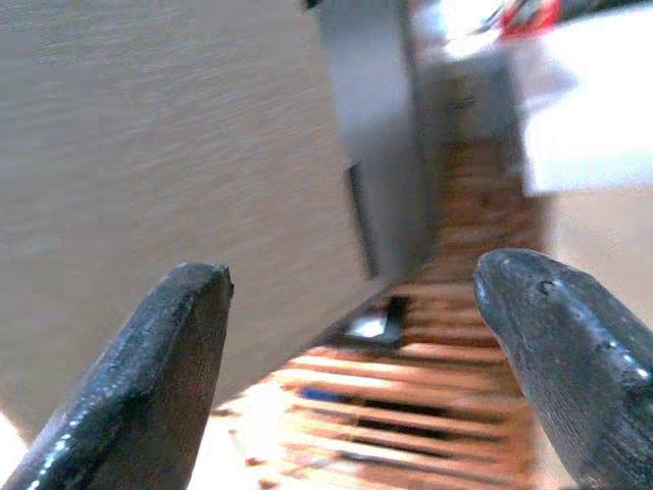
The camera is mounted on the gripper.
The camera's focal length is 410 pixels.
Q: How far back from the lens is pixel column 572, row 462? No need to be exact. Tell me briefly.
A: The depth is 7 cm.
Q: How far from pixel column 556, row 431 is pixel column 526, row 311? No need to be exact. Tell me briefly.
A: Around 2 cm, point to point.
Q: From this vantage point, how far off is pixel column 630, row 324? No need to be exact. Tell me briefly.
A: Maybe 6 cm.
